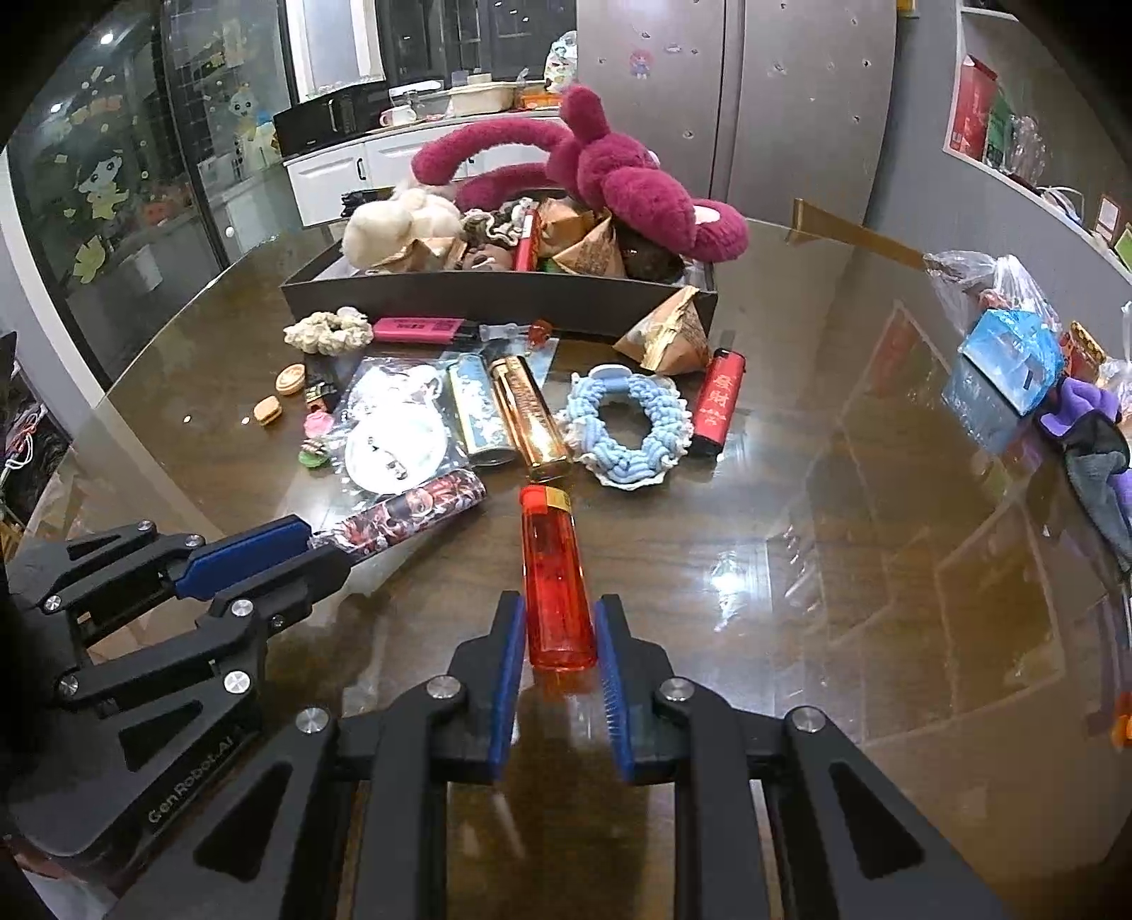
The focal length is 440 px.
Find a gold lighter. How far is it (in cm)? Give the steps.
Location: (531, 418)
Endpoints: (507, 427), (549, 408)
Span in the image = √((549 − 507)² + (427 − 408)²) = 46 px
Actual span ≈ 2.2 cm
Distance from the camera = focal length × actual span / span in the image = 440 × 2.2 / 46 = 21.0 cm
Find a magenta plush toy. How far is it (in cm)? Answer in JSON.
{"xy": [616, 185], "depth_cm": 23.0}
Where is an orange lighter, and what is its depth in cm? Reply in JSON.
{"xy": [556, 588], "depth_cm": 12.4}
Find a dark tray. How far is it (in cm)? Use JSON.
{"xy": [496, 298], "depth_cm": 24.7}
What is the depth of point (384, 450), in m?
0.196
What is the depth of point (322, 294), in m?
0.262
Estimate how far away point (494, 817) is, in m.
0.116
